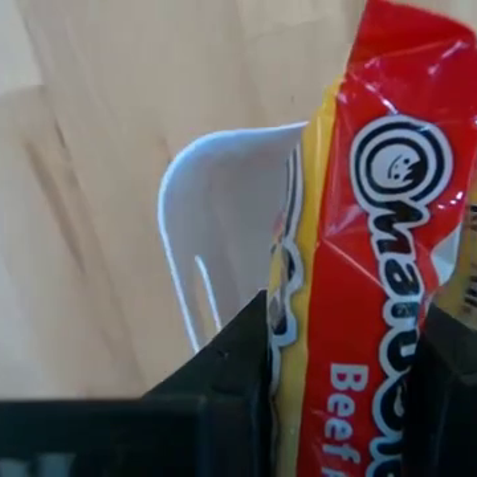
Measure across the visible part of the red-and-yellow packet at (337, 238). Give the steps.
True size ≈ 2.5 cm
Edges: (281, 226), (438, 262)
Size in the image = √((438 - 281)² + (262 - 226)²) = 161 px
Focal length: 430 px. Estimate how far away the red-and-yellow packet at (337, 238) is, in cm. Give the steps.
Depth = focal length · true size / size in the image = 430 · 2.5 / 161 = 6.7 cm
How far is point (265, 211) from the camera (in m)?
0.207
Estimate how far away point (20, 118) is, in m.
0.194
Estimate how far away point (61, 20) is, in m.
0.187
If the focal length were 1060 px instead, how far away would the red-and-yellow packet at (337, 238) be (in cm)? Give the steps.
Depth = focal length · true size / size in the image = 1060 · 2.5 / 161 = 16.5 cm
